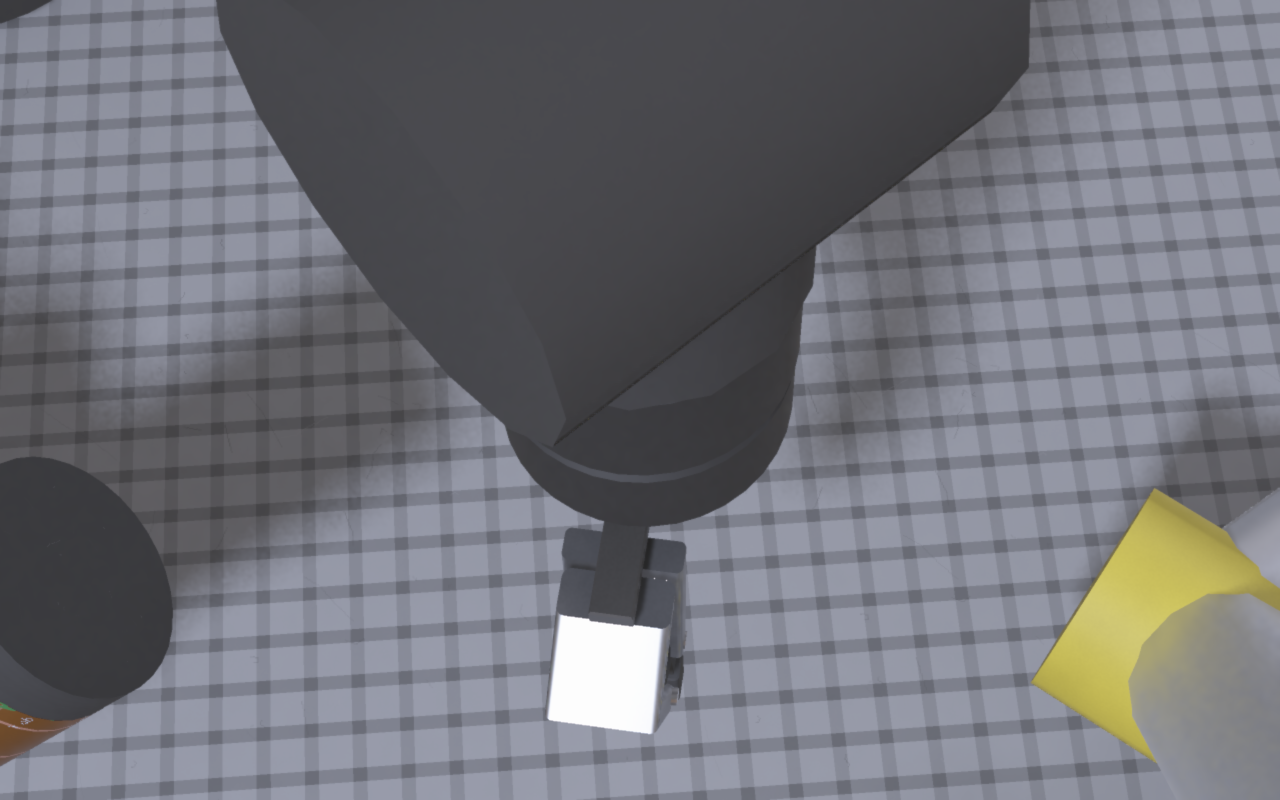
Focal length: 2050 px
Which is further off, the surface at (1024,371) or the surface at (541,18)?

Given the surface at (1024,371) and the surface at (541,18), the farther one from the lens is the surface at (1024,371).

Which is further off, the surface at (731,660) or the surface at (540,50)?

Given the surface at (731,660) and the surface at (540,50), the farther one from the lens is the surface at (731,660).

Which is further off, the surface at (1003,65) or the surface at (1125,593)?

Given the surface at (1003,65) and the surface at (1125,593), the farther one from the lens is the surface at (1125,593).

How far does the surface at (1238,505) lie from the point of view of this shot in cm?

The surface at (1238,505) lies at roughly 76.7 centimeters from the camera.

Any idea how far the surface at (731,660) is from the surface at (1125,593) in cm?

The distance from the surface at (731,660) to the surface at (1125,593) is 16.9 centimeters.

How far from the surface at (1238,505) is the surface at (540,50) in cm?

In the real scene, the surface at (540,50) and the surface at (1238,505) are separated by 52.4 centimeters, point to point.

